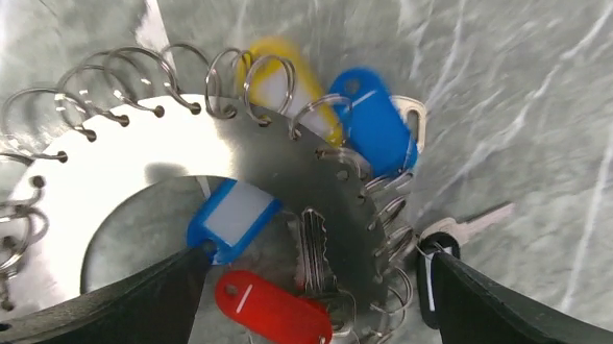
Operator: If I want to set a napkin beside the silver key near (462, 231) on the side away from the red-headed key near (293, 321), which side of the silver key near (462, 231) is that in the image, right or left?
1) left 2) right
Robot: 2
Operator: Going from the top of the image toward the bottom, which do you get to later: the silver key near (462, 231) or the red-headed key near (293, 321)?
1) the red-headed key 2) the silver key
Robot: 1
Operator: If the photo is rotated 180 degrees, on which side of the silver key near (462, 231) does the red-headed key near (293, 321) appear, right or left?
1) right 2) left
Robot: 1
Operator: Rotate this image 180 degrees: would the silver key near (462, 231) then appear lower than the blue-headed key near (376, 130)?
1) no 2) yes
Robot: 1
